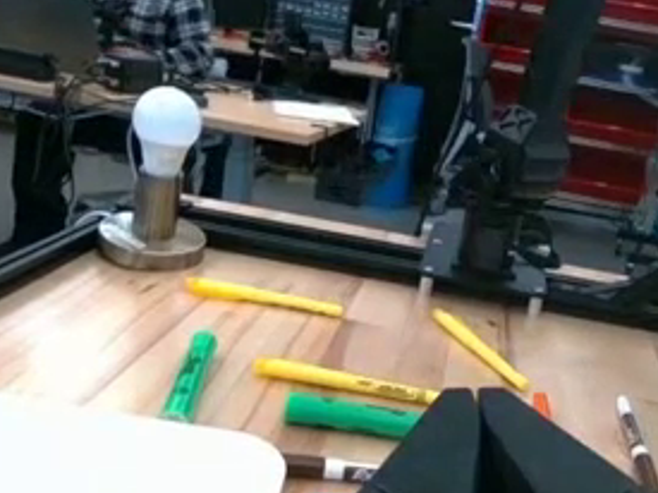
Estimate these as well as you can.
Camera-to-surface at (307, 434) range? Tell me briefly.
Close to 478 millimetres.
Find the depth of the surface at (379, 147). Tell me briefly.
Roughly 3823 millimetres.
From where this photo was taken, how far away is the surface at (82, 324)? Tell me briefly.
Close to 594 millimetres.
